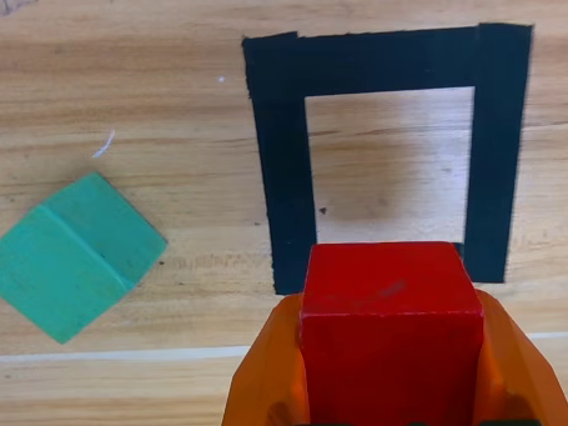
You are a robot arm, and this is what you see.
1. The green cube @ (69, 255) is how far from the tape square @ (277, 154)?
8.2 centimeters.
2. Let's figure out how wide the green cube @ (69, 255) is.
5.6 centimeters.
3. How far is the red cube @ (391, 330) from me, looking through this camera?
10.7 centimeters.
